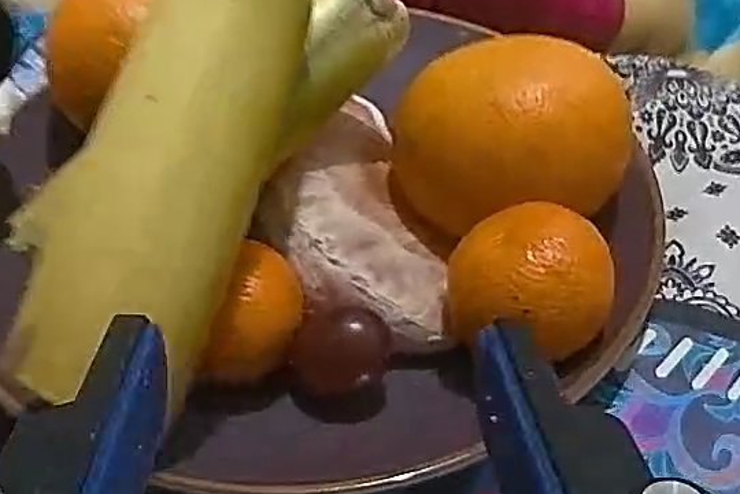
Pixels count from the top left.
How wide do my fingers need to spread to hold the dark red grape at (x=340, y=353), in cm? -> Somewhere near 2.2 cm.
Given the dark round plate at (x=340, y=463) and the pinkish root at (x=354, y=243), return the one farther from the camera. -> I think the pinkish root.
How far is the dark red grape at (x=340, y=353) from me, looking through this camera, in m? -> The depth is 0.175 m.
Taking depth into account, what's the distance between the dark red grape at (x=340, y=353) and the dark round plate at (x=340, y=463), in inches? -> That's roughly 1.0 in.
